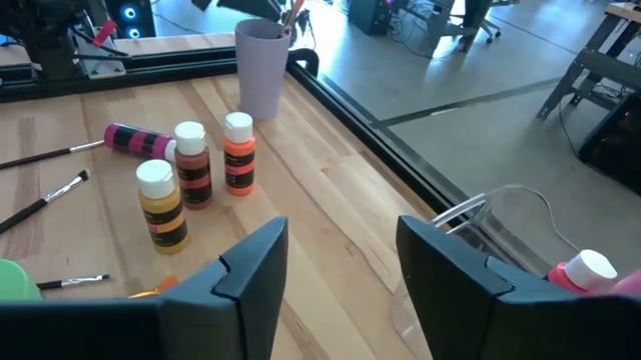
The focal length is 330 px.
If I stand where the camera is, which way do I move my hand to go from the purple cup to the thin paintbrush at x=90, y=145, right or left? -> left
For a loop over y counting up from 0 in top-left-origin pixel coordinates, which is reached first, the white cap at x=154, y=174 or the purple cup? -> the purple cup
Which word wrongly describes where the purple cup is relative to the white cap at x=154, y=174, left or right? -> left
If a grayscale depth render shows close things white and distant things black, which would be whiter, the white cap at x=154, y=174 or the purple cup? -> the white cap
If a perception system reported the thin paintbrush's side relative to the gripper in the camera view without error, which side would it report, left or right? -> left
